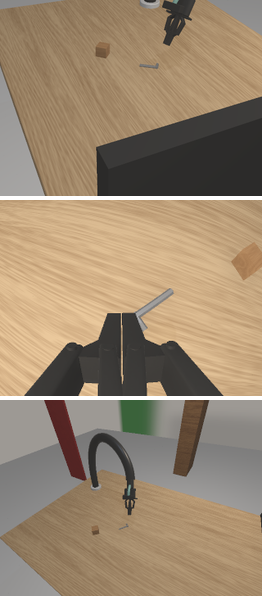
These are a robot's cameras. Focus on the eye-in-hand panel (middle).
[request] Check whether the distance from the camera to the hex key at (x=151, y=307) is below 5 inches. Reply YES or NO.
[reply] NO.
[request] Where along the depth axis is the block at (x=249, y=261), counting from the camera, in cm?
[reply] Approximately 18.5 centimeters.
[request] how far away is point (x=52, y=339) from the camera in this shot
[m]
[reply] I'd say 0.185 meters.
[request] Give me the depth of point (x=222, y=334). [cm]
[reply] Estimated at 19.1 centimeters.
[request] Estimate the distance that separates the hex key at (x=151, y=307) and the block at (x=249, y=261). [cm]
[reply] Just about 16.0 centimeters.
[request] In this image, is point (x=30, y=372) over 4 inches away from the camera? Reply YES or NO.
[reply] YES.
